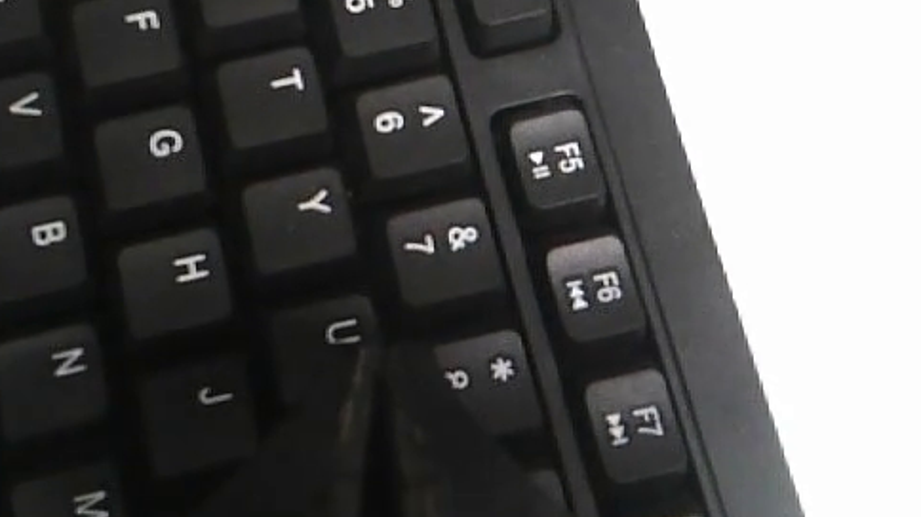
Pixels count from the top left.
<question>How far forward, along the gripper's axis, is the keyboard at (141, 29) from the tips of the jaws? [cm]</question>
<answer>3.9 cm.</answer>
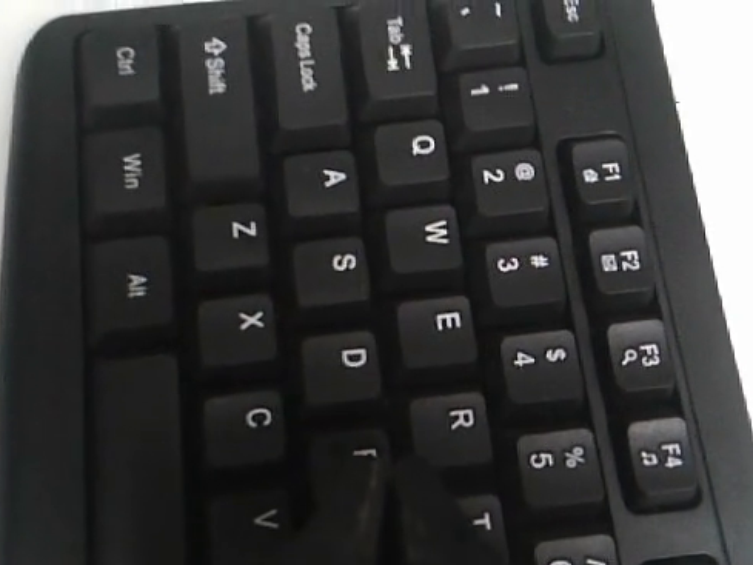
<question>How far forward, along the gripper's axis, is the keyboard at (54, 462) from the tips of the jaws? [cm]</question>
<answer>2.6 cm.</answer>
